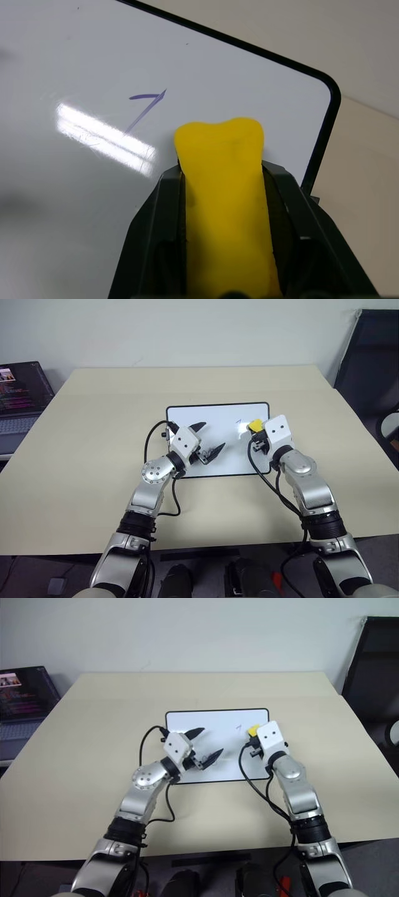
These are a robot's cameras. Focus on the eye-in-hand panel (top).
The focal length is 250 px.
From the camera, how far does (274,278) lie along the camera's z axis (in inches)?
2.94

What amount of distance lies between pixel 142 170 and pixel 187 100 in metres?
0.041

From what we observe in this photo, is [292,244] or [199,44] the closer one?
[292,244]

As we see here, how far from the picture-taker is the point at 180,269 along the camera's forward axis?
0.211 feet

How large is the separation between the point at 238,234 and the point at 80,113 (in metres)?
0.091

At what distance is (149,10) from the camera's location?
0.136 m

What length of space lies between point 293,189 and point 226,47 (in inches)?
3.47

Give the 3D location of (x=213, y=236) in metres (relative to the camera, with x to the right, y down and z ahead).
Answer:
(0.006, 0.029, 0.082)

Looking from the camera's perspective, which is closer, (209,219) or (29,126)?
(209,219)

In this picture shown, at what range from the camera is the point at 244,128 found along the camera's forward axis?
10.1cm

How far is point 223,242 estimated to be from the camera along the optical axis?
0.081m

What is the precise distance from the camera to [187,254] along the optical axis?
0.265 feet

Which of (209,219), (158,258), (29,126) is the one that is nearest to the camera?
(158,258)

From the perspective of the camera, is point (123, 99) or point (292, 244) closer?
point (292, 244)

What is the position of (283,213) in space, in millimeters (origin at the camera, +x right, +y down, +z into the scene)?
(25, 19, 71)

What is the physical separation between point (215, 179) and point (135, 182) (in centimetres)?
3.9

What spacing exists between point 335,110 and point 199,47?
7.7 cm

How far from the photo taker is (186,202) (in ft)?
0.284

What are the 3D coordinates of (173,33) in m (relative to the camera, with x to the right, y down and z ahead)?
(-0.013, -0.063, 0.133)

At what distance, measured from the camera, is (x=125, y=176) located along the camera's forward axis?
110 mm

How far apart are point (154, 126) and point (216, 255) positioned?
0.065 meters

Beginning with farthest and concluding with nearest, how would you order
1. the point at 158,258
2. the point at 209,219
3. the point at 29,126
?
the point at 29,126, the point at 209,219, the point at 158,258

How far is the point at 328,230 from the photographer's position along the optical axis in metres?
0.064
